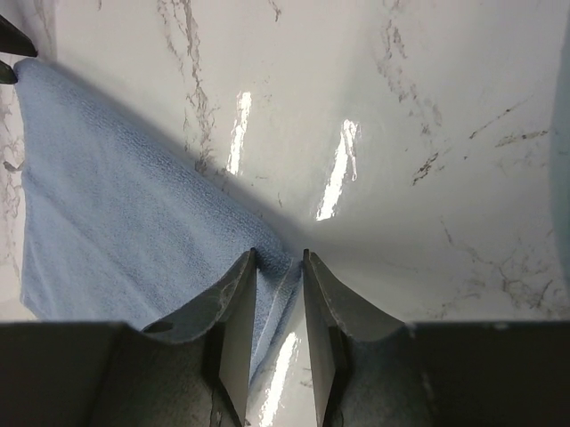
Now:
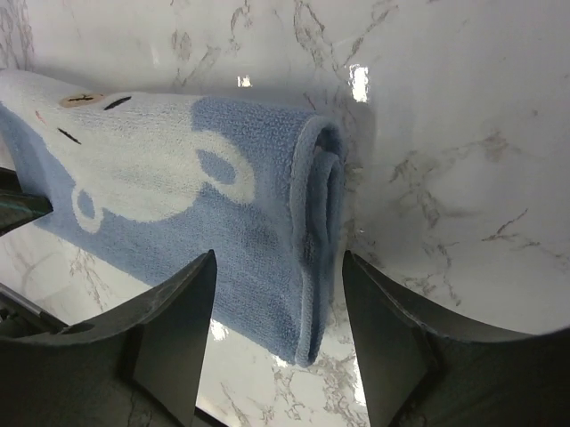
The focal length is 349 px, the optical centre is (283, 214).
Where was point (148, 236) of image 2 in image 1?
hidden
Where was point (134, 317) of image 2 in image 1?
on the gripper
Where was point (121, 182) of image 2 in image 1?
hidden
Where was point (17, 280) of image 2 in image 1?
out of view
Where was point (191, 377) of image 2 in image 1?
on the gripper
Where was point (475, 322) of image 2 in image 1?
on the gripper
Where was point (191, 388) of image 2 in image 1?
on the gripper
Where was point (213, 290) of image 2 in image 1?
on the gripper
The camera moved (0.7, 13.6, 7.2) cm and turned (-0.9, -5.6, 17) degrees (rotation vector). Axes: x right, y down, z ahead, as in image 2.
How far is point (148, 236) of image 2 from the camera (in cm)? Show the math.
Match in image 1: hidden, so can't triangulate
Estimated depth ≈ 20.1 cm
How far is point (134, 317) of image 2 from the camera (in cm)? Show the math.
Match in image 1: it moves with the camera, so can't triangulate
Estimated depth ≈ 8.3 cm
